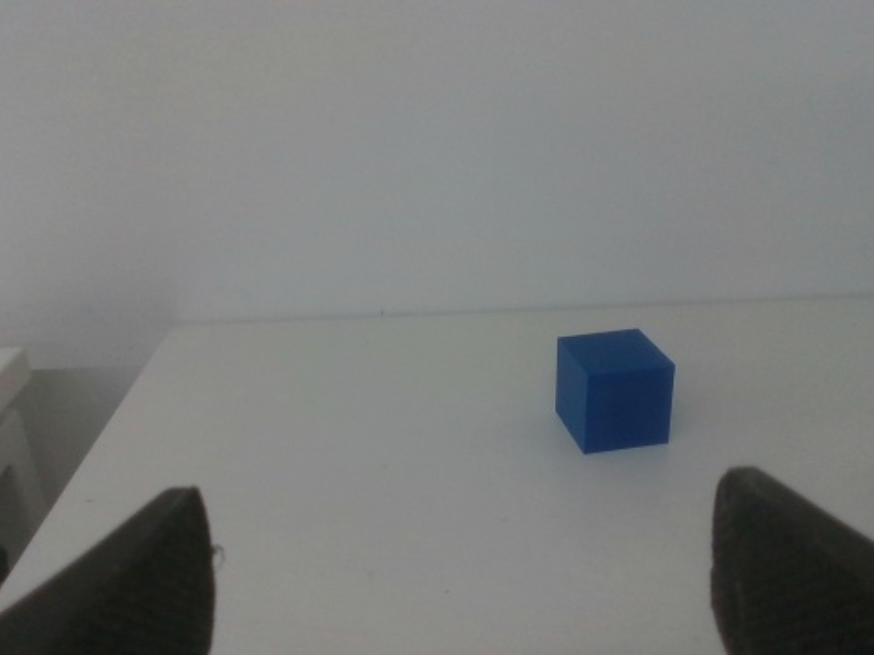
gripper opening for the blue cube:
0.068 m.
the blue cube distance to camera:
0.448 m.
